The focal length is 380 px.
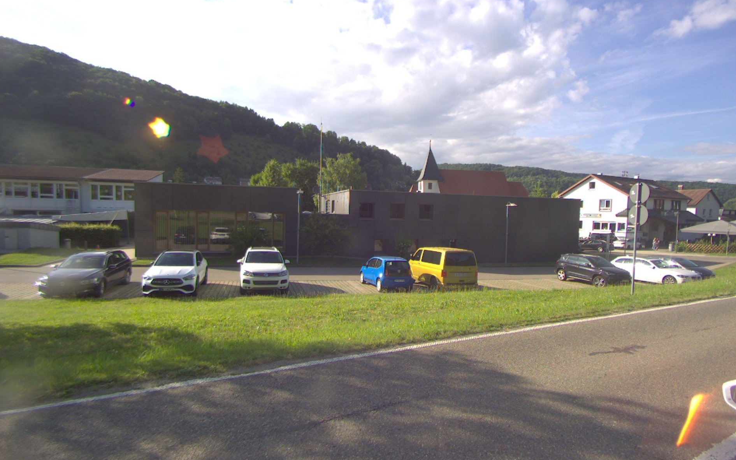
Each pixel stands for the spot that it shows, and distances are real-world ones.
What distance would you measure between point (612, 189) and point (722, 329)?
57098 mm

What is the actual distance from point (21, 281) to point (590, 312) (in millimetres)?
20331

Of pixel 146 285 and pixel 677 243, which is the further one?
pixel 677 243

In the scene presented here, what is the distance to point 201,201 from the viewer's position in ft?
87.0

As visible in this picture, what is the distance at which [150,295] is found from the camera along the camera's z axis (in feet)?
44.4

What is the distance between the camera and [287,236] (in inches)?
1115

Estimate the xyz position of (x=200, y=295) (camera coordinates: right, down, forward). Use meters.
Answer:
(-5.97, 2.25, 13.71)

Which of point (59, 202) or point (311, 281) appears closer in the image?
point (311, 281)

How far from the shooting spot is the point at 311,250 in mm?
28842

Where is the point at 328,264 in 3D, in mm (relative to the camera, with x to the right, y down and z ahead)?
(-2647, 2208, 25746)

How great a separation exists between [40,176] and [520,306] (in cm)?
5003

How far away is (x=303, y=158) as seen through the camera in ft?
249

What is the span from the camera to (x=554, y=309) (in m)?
7.54

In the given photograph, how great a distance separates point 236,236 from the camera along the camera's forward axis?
2533cm

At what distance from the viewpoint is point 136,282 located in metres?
16.4

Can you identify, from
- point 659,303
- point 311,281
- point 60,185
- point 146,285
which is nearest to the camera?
point 659,303

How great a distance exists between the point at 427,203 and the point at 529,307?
25.9m

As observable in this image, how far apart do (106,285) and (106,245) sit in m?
20.2

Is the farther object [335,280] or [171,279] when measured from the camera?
[335,280]

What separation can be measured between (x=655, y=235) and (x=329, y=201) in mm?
48919

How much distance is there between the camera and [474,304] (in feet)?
30.5

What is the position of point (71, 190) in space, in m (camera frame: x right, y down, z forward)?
(-31.79, -4.06, 41.34)

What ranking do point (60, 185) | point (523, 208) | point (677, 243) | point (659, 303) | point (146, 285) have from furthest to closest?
point (677, 243), point (60, 185), point (523, 208), point (146, 285), point (659, 303)
